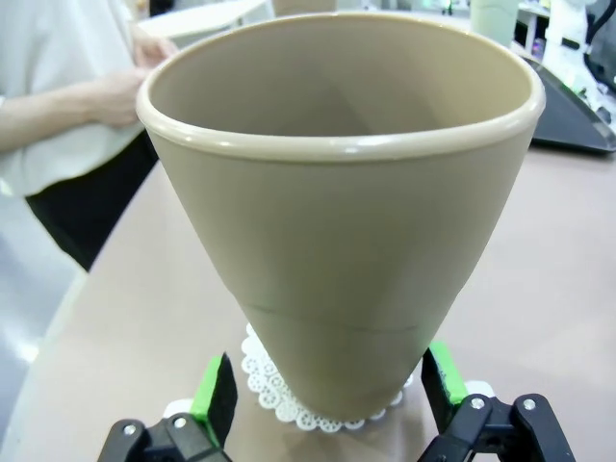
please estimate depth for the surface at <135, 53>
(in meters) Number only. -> 0.496
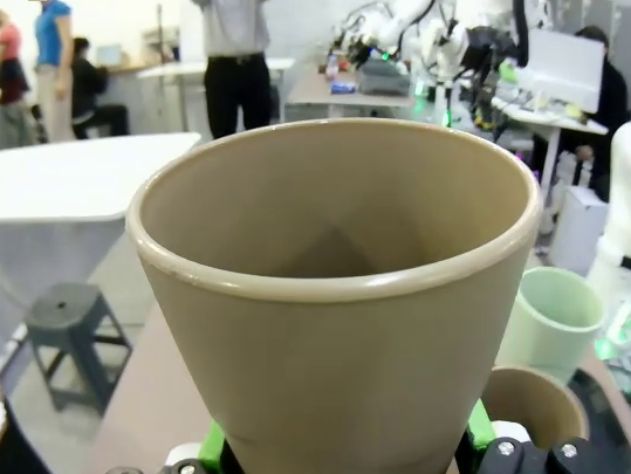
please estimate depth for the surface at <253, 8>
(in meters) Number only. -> 1.940
